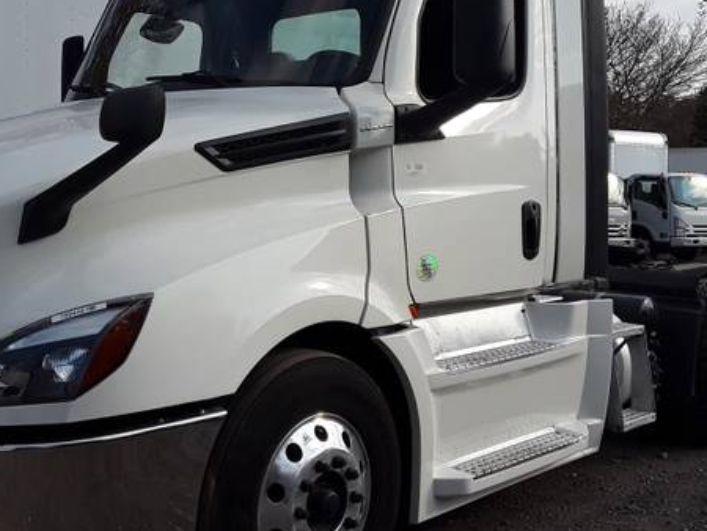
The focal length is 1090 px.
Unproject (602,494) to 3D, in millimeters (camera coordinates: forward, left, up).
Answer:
(5715, -1246, -1144)

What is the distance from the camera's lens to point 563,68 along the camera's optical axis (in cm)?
510

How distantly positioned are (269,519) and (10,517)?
2.78 ft

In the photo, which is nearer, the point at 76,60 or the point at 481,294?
the point at 481,294

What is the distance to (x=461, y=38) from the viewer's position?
4057mm

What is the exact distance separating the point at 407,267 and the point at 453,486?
0.84 meters

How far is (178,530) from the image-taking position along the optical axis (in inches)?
130

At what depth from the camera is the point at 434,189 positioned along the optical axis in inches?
169

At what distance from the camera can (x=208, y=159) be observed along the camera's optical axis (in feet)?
11.7

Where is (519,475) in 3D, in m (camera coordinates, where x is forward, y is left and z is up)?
(4.47, -0.65, -0.83)

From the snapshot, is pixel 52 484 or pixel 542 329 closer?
pixel 52 484

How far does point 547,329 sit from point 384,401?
1.25 metres

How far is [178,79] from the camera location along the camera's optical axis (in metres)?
4.47

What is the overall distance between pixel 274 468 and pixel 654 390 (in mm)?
3230

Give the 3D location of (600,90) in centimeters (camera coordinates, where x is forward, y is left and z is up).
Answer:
(533, -119, 85)

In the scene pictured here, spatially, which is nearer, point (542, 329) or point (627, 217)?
point (542, 329)

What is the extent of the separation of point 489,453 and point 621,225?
16.8m

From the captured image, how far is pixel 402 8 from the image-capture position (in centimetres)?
420

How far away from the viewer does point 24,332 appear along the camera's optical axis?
3.10 metres

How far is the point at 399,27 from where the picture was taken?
418cm

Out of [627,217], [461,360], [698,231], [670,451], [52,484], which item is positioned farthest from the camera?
[698,231]

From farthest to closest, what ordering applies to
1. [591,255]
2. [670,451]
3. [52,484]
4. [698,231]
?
[698,231] → [670,451] → [591,255] → [52,484]

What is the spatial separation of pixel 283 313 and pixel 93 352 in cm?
67
